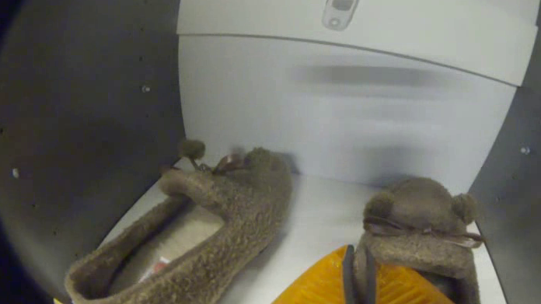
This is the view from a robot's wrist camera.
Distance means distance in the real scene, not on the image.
[request] Work out how far the spot at pixel (490, 40) is from the spot at pixel (298, 300).
[reply] The Euclidean distance from the spot at pixel (490, 40) to the spot at pixel (298, 300) measures 0.228 m.
[request] From the camera, how far is the spot at pixel (298, 300)?
[reply] Along the camera's viewing axis, the spot at pixel (298, 300) is 0.084 m out.
[request] Camera-to-spot at pixel (529, 91) range?
[reply] The distance from the camera to the spot at pixel (529, 91) comes out to 0.111 m.
[request] Work out which of the spot at pixel (496, 39) and the spot at pixel (226, 41) is closer to the camera.
[reply] Of the spot at pixel (496, 39) and the spot at pixel (226, 41), the lower depth value goes to the spot at pixel (496, 39).
[request] which of the spot at pixel (490, 40) and the spot at pixel (340, 302) does the camera see from farther away
[reply] Of the spot at pixel (490, 40) and the spot at pixel (340, 302), the more distant from the viewpoint is the spot at pixel (490, 40).
[request] distance from camera to the spot at pixel (539, 68)?
[reply] The estimated depth of the spot at pixel (539, 68) from the camera is 0.097 m.
